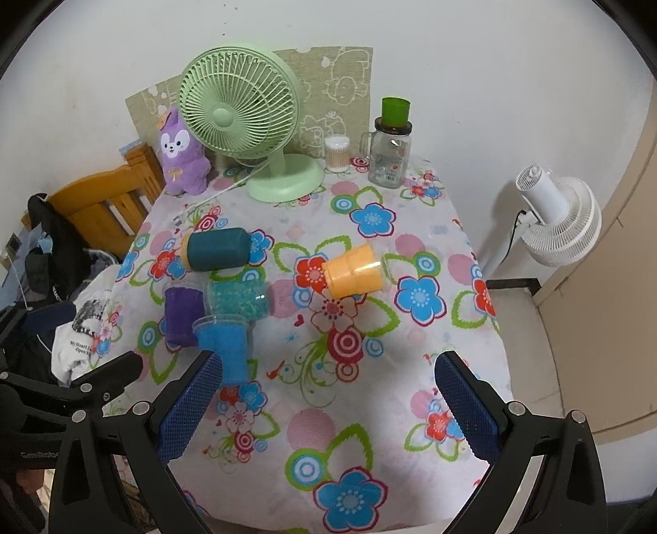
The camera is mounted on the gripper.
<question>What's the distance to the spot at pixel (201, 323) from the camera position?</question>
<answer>0.27 metres.</answer>
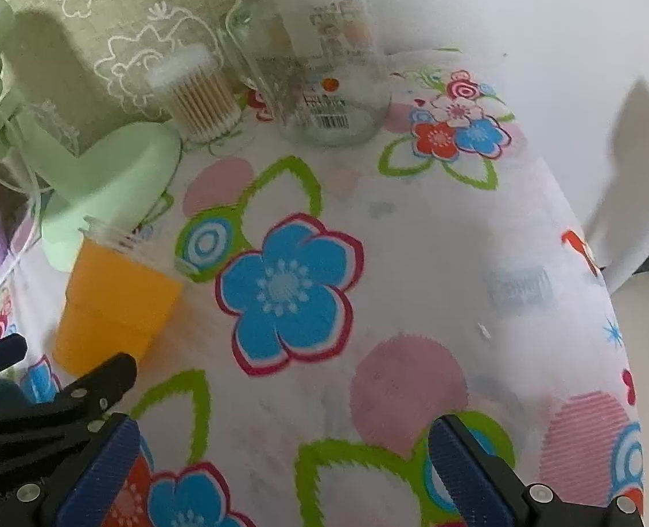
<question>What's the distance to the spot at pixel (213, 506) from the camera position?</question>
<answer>0.14 metres.</answer>
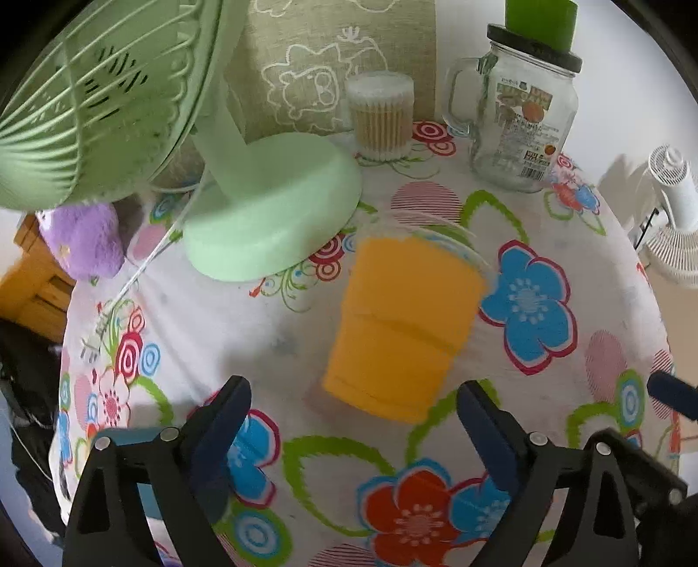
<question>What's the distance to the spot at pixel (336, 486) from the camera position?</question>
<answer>0.13 metres.</answer>
